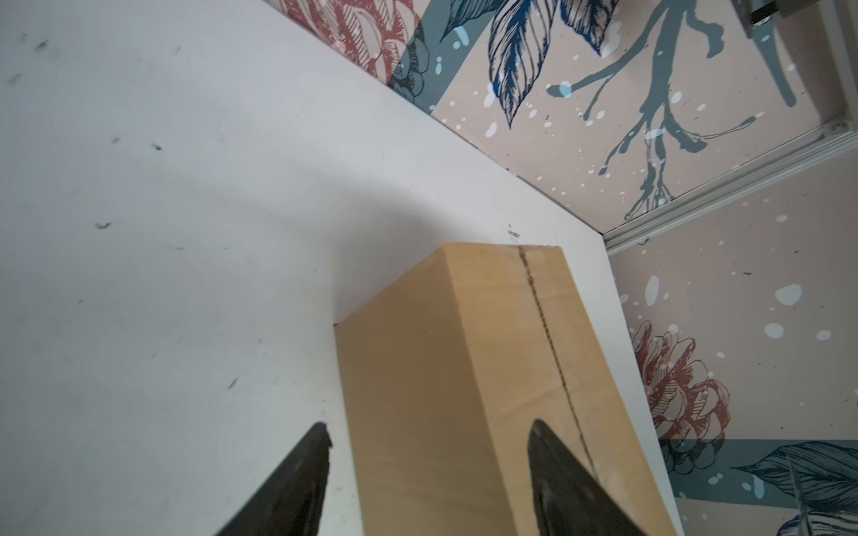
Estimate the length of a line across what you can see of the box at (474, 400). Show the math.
True size: about 20.1 cm
Endpoints: (347, 419), (613, 381)
Apparent size = sqrt((613 - 347)^2 + (419 - 381)^2) = 269 px
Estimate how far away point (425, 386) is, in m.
0.17
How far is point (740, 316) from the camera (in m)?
0.55
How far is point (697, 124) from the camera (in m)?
0.54
